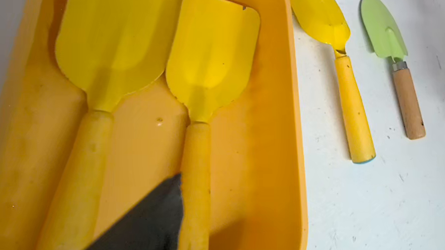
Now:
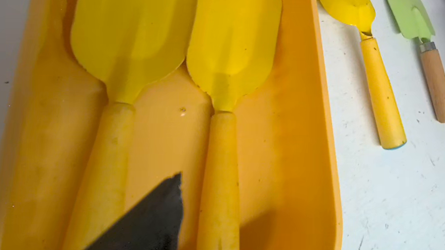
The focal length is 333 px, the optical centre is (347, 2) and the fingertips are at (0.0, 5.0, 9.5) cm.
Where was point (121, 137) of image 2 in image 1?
[99, 144]
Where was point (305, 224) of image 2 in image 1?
[273, 233]
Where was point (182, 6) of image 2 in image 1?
[164, 21]
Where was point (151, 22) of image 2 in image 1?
[133, 35]
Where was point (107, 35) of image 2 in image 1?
[90, 46]
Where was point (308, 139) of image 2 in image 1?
[279, 150]
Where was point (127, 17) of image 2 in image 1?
[110, 29]
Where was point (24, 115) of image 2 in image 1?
[10, 119]
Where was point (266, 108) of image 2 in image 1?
[240, 121]
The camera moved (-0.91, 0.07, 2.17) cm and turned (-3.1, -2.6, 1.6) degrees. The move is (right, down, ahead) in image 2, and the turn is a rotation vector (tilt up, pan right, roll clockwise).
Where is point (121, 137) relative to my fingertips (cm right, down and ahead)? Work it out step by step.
In image 1: (99, 144)
Lens distortion: small
Corrected for the turn = (99, 144) rotated by (3.1, 2.6, -1.6) degrees = (130, 125)
Parallax in y = 125 − 137 = -12 px
Pixels from centre = 125 − 2 = 123 px
Depth = (focal length × move down − pixels from centre × move ahead) / parallax = (333 × 0.07 − 123 × 2.17) / (-12) = (23.31 − 266.91) / (-12) = -243.6 / (-12) = 20.3 cm
Right of the camera ≈ -13.8 cm
Down from the camera ≈ 7.7 cm
From the fingertips = (right, down, depth) − fingertips = (-13.8, 7.7, 20.3) − (0.0, 5.0, 9.5) = (-13.8, 2.7, 10.8) cm
Between the fingers? no
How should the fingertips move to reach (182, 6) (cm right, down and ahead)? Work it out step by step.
In image 1: (164, 21)
Lens distortion: small
Corrected for the turn = (164, 21) rotated by (3.1, 2.6, -1.6) degrees = (184, 7)
Parallax in x = 184 − 182 = 2 px, too small to triangulate
Depth ≈ 24.7 cm
Right of the camera = (x − centre x) × depth / focal length = (182 − 347) × 24.7 / 333 = -12.2 cm
Down from the camera = (y − centre y) × depth / focal length = (6 − 2) × 24.7 / 333 = 0.3 cm
From the fingertips = (right, down, depth) − fingertips = (-12.2, 0.3, 24.7) − (0.0, 5.0, 9.5) = (-12.2, -4.7, 15.2) cm
Between the fingers? no
